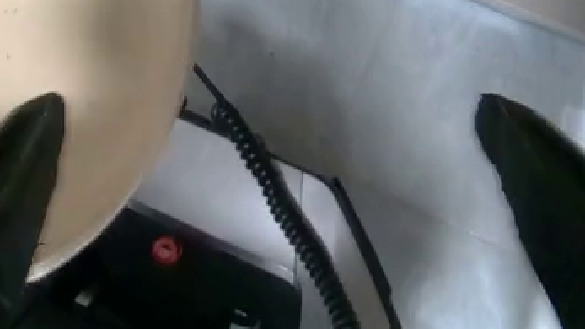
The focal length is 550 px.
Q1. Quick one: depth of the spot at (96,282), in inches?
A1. Approximately 21 inches.

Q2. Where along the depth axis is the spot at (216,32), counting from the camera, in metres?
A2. Somewhere near 0.74 metres.

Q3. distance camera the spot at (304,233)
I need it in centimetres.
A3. Estimated at 50 centimetres.

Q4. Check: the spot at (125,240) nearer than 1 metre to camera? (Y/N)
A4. Y.

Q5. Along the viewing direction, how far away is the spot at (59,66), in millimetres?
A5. Approximately 190 millimetres.

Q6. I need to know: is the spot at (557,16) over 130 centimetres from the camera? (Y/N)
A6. N.

